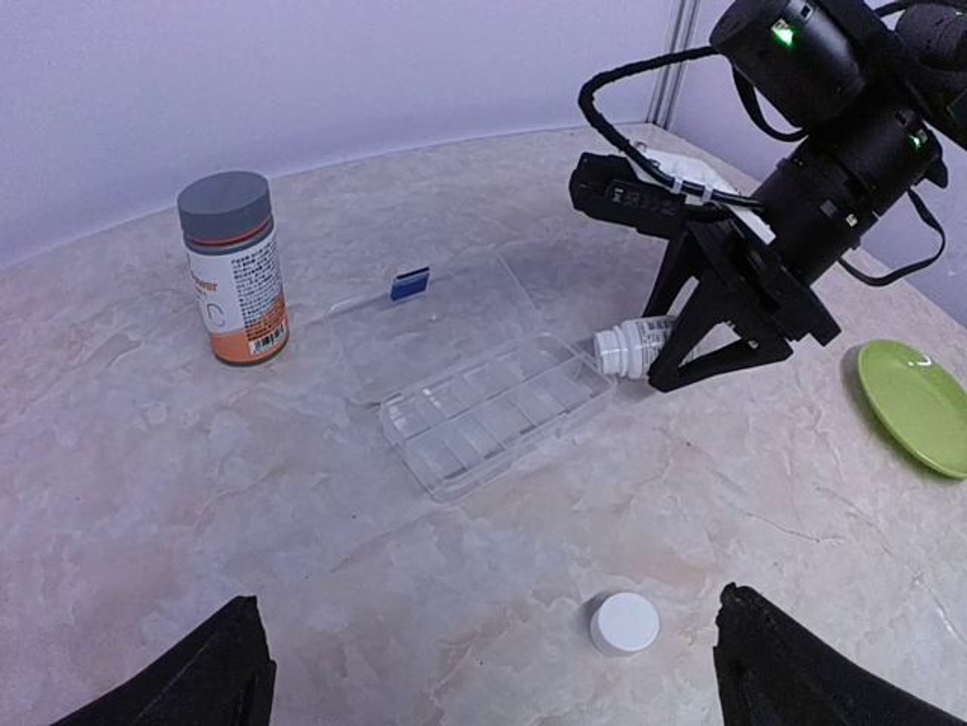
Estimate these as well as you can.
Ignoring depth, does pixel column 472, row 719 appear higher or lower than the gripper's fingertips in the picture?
lower
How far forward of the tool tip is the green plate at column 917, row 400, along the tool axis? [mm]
234 millimetres
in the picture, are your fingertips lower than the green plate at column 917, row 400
yes
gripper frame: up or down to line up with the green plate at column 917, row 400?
down
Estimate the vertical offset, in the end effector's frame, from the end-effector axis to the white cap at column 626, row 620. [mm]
down: 106 millimetres
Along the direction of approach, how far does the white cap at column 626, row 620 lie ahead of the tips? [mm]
76 millimetres
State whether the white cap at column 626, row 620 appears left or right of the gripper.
right
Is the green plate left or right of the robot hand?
right
